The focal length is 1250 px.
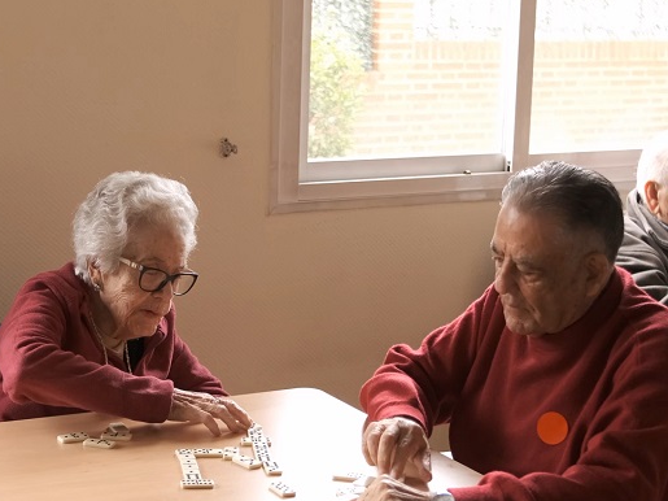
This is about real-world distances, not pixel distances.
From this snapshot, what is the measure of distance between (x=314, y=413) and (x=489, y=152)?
1790mm

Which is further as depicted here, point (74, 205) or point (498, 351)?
point (74, 205)

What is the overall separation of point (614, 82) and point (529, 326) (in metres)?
2.36

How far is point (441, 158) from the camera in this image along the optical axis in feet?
13.4

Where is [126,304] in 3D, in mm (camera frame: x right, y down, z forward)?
(-447, 116, 2663)

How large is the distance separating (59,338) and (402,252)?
1.59 m

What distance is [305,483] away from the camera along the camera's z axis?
2173mm

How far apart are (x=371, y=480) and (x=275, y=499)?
164 millimetres

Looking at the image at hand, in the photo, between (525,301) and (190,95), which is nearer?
(525,301)

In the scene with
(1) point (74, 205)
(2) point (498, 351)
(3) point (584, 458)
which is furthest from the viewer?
(1) point (74, 205)

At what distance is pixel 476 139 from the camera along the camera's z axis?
415 centimetres

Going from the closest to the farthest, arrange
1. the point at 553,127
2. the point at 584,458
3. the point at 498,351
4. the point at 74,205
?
the point at 584,458 < the point at 498,351 < the point at 74,205 < the point at 553,127

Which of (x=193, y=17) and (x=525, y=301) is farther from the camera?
(x=193, y=17)

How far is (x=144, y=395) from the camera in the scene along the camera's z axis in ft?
8.05

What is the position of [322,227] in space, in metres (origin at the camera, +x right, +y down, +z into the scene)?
(-0.04, -0.07, 3.78)

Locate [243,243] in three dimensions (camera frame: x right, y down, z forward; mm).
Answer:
(-264, -21, 3623)

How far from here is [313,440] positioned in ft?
7.95

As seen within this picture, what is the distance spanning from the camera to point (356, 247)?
386cm

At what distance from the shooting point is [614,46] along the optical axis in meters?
4.43

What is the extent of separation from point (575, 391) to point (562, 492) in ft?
1.05

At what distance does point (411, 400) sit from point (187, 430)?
451 mm

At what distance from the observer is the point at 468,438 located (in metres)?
2.47

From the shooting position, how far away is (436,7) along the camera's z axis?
3999 millimetres
